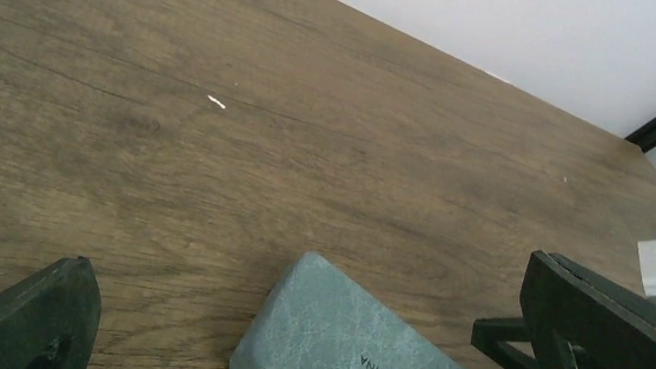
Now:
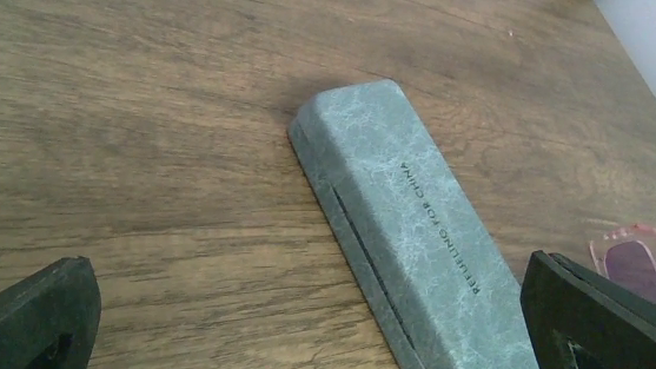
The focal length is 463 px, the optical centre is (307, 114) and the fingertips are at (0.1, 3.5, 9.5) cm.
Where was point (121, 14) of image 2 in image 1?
[282, 144]
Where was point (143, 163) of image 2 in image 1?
[298, 246]
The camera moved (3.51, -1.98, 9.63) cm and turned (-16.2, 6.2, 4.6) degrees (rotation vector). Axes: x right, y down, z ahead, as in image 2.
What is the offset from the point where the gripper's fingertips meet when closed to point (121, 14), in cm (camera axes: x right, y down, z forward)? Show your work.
Same point in image 1: (282, 144)
Lens distortion: small
With the camera's turn undone = (282, 144) rotated by (16.2, -6.2, -4.6) degrees = (227, 15)
Parallax in x = 227 - 121 = 106 px
Pixels from centre = 227 - 307 = -80 px
Depth = (focal length × move right - pixels from centre × move ahead) / parallax = (463 × 3.51 - (-80) × 9.63) / 106 = (1625.13 - (-770.4)) / 106 = 2395.53 / 106 = 22.6 cm
Right of the camera = (x - centre x) × depth / focal length = (121 - 307) × 22.6 / 463 = -9.1 cm
Down from the camera = (y - centre y) × depth / focal length = (14 - 114) × 22.6 / 463 = -4.9 cm
Offset = (right, down, depth) - fingertips = (-9.1, -4.9, 22.6) - (0.1, 3.5, 9.5) = (-9.2, -8.4, 13.1) cm
Between the fingers? no
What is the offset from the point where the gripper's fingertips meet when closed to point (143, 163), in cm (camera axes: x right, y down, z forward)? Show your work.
Same point in image 1: (298, 246)
Lens distortion: small
With the camera's turn undone = (298, 246) rotated by (16.2, -6.2, -4.6) degrees = (254, 114)
Parallax in x = 254 - 143 = 111 px
Pixels from centre = 254 - 307 = -53 px
Depth = (focal length × move right - pixels from centre × move ahead) / parallax = (463 × 3.51 - (-53) × 9.63) / 111 = (1625.13 - (-510.39)) / 111 = 2135.52 / 111 = 19.2 cm
Right of the camera = (x - centre x) × depth / focal length = (143 - 307) × 19.2 / 463 = -6.8 cm
Down from the camera = (y - centre y) × depth / focal length = (163 - 114) × 19.2 / 463 = 2.0 cm
Offset = (right, down, depth) - fingertips = (-6.8, 2.0, 19.2) - (0.1, 3.5, 9.5) = (-6.9, -1.5, 9.7) cm
Between the fingers? no
